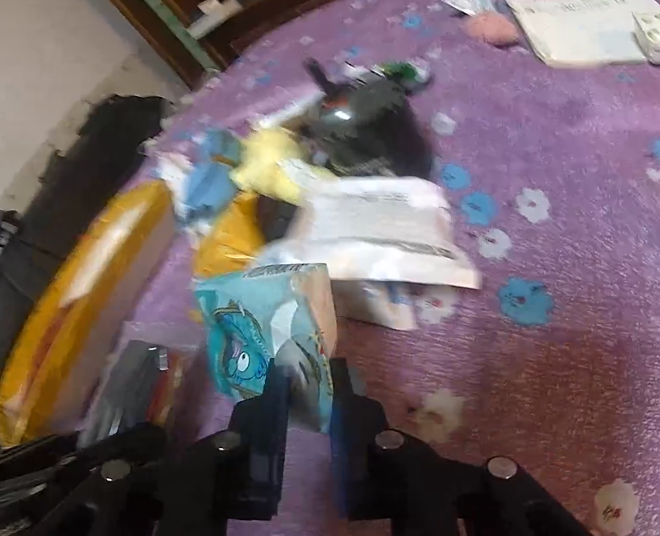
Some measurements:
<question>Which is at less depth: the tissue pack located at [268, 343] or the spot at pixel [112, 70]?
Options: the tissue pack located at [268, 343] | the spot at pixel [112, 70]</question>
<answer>the tissue pack located at [268, 343]</answer>
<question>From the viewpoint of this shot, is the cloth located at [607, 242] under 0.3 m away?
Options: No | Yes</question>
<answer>Yes</answer>
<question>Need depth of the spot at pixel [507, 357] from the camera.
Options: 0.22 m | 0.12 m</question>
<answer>0.12 m</answer>
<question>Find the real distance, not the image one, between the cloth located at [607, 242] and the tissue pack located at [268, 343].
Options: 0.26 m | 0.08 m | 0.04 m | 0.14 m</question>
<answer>0.14 m</answer>
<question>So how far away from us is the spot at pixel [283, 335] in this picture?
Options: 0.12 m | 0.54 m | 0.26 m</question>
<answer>0.12 m</answer>
